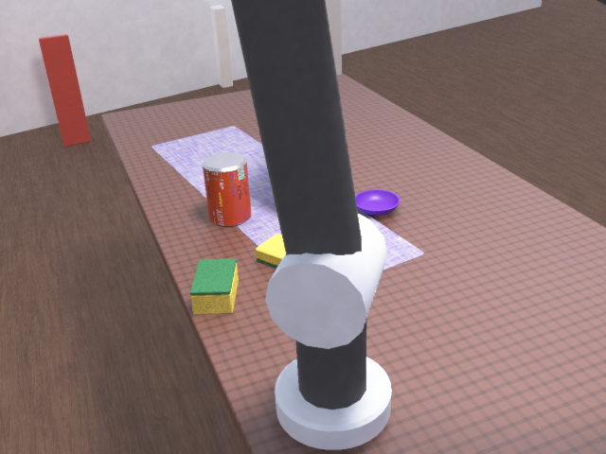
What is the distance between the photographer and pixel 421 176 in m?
1.282

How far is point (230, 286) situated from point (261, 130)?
37.6cm

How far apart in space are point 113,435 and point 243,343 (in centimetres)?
96.6

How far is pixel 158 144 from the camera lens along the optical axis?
148.5 cm

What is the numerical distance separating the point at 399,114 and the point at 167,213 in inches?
25.74

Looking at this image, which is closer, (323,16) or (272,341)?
(323,16)

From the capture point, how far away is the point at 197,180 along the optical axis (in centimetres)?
131.1

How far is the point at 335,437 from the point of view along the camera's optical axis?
0.694 meters

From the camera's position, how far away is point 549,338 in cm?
85.0

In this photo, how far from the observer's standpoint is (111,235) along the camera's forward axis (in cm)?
255.4

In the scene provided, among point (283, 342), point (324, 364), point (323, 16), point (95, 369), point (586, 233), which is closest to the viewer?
point (323, 16)

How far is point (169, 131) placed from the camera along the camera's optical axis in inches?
61.04

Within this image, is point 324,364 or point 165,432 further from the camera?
point 165,432

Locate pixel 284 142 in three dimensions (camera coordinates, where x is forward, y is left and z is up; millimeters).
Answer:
(571, 16, 73)

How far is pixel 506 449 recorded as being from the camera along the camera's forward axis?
69.8 cm

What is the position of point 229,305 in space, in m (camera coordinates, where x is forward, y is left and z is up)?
(0.918, 0.101, -0.109)

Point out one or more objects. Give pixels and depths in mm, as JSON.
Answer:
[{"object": "sponge", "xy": [214, 287], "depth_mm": 917}, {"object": "bowl", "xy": [377, 201], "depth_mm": 1187}, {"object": "can", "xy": [227, 189], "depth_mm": 1101}]

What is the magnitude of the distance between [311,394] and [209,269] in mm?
308
